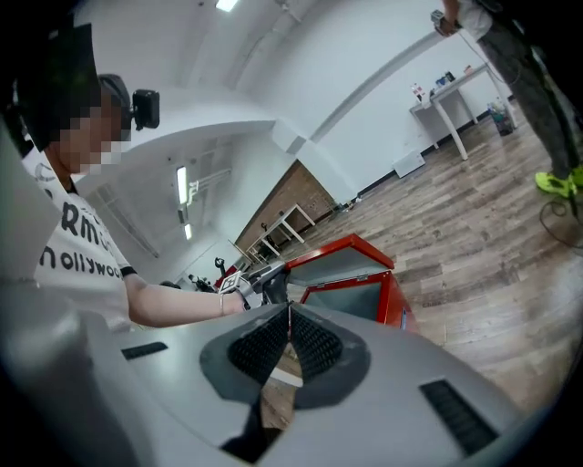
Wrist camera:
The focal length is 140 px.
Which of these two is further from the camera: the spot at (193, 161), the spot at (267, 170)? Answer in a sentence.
When the spot at (193, 161) and the spot at (267, 170) are compared by camera distance, the farther is the spot at (267, 170).
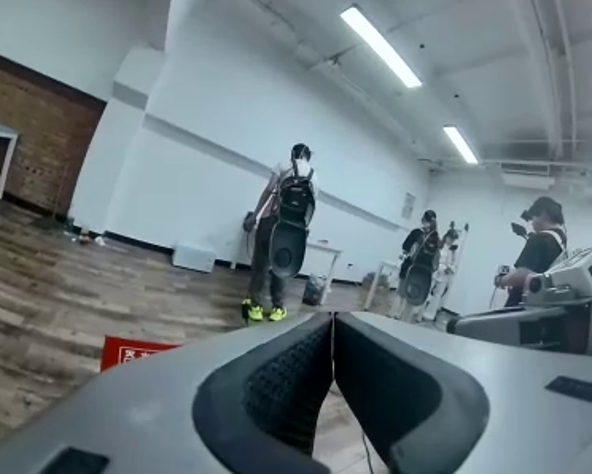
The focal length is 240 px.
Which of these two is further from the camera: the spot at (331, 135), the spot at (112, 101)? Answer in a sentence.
When the spot at (331, 135) and the spot at (112, 101) are compared by camera distance, the farther is the spot at (331, 135).
